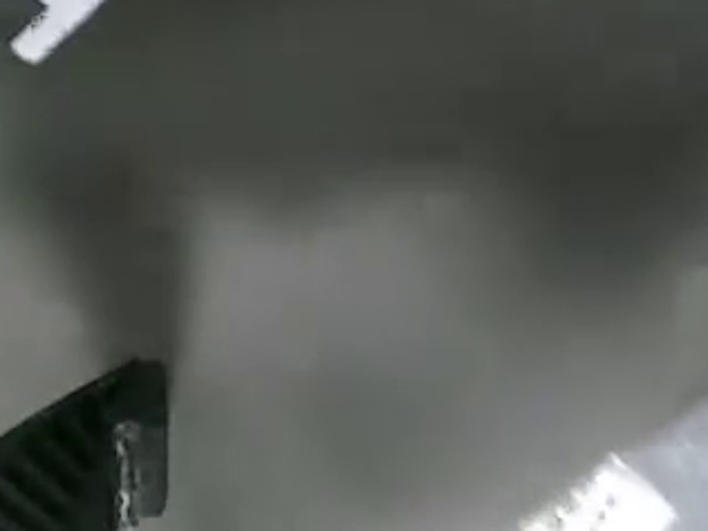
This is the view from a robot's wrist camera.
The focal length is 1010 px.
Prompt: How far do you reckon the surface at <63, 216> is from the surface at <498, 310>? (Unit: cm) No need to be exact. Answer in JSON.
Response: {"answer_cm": 6}

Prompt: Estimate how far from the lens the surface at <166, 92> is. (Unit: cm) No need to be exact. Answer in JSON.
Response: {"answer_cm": 12}

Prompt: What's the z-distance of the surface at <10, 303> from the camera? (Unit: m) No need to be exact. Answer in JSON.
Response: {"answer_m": 0.13}

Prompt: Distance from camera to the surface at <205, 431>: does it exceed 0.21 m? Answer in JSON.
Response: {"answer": false}

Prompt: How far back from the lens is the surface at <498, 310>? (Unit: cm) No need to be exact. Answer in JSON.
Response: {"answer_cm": 14}

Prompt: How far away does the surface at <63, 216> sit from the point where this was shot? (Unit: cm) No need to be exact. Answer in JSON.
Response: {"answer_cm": 12}

